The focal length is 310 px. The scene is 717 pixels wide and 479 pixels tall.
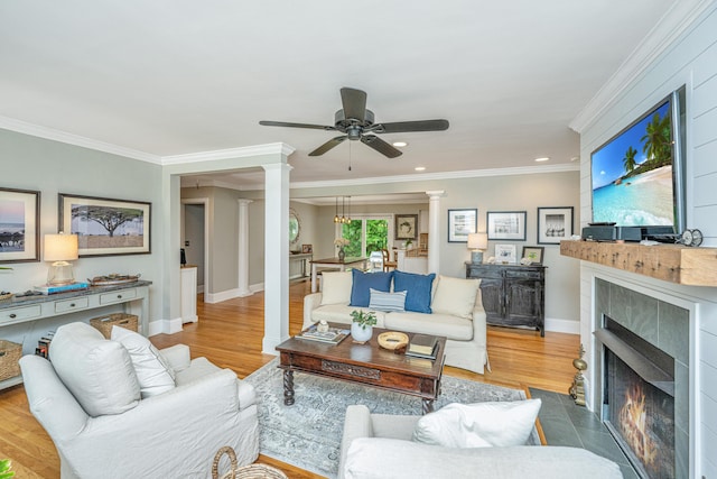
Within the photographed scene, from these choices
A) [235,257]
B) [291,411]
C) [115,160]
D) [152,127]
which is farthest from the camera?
[235,257]

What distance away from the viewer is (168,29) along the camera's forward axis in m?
1.56

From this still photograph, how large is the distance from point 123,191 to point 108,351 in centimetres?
320

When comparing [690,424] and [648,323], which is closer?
[690,424]

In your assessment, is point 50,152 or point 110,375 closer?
point 110,375

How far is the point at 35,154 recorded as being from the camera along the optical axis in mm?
3062

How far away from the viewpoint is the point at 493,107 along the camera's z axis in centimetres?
246

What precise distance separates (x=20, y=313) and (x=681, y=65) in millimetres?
4749

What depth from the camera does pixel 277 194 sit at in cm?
354

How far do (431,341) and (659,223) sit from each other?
1.60m

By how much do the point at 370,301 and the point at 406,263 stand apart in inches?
114

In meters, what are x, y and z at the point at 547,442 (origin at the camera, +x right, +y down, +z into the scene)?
(1.21, 1.30, 1.99)

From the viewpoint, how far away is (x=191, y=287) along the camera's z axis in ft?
15.8

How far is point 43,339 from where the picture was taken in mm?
2996

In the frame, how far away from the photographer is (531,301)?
14.0 feet

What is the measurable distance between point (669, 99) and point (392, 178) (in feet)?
13.1

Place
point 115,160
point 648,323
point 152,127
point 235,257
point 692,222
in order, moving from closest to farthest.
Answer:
point 692,222 < point 648,323 < point 152,127 < point 115,160 < point 235,257

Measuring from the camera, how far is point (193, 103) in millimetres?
2432

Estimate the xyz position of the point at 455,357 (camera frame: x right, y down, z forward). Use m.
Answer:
(0.98, 1.19, 3.14)

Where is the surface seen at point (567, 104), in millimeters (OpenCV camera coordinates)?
(1617, -1040, 2406)

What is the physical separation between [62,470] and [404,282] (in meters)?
3.03

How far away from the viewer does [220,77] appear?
80.0 inches

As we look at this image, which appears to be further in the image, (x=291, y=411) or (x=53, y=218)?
(x=53, y=218)
